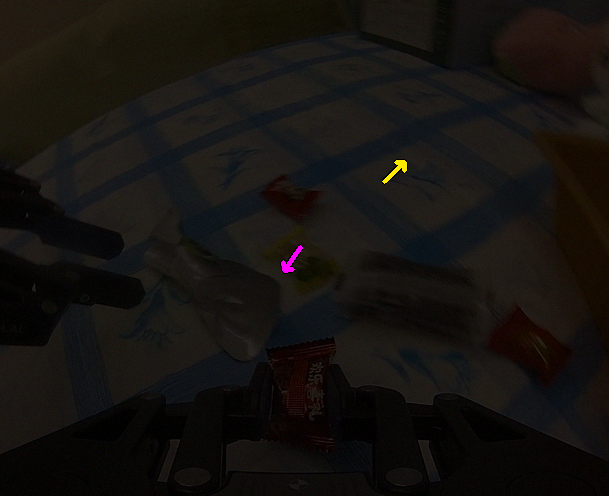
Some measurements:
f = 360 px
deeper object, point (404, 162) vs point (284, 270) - Point (404, 162).
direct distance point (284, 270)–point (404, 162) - 0.147 m.
